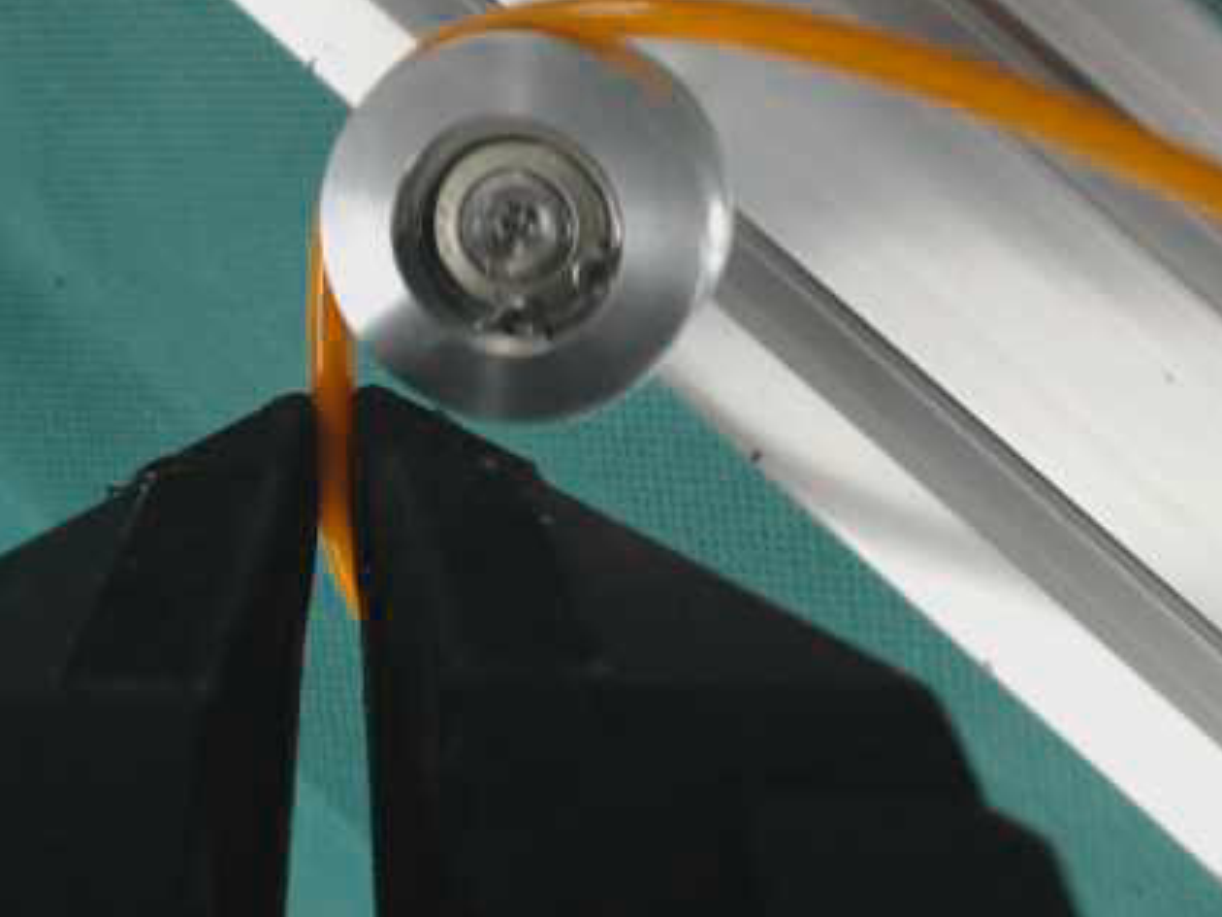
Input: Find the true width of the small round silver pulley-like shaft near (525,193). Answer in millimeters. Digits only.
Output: 33
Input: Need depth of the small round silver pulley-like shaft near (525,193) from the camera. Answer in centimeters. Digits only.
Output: 15
